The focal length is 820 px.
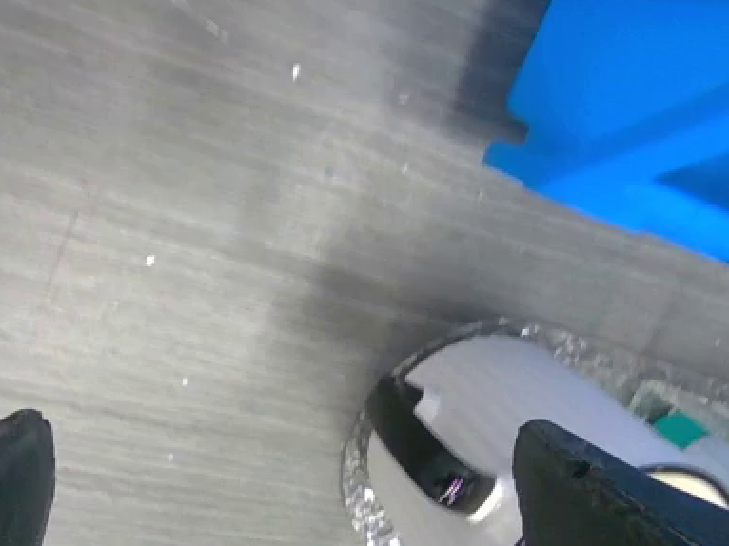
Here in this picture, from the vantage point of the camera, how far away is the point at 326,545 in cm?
32.3

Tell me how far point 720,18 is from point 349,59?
0.105 m

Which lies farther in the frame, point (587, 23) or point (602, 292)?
point (602, 292)

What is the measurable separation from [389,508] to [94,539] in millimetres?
107

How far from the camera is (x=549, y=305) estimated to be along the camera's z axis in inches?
12.54

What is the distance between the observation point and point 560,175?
226mm

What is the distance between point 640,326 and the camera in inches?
13.37

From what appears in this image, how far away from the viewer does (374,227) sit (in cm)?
28.1

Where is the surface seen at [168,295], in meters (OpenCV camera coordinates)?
(-0.064, 0.008, 0.262)

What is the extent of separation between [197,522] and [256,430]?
1.70 inches

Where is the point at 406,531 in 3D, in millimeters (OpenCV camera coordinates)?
(13, 85, 266)

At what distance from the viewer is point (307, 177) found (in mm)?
266

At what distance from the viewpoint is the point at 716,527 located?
0.307ft

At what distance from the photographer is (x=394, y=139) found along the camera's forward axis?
0.892 feet

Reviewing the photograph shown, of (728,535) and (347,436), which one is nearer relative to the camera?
(728,535)

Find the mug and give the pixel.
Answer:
(526, 415)

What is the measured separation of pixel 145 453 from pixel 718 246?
0.655 ft

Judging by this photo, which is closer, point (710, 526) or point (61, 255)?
point (710, 526)
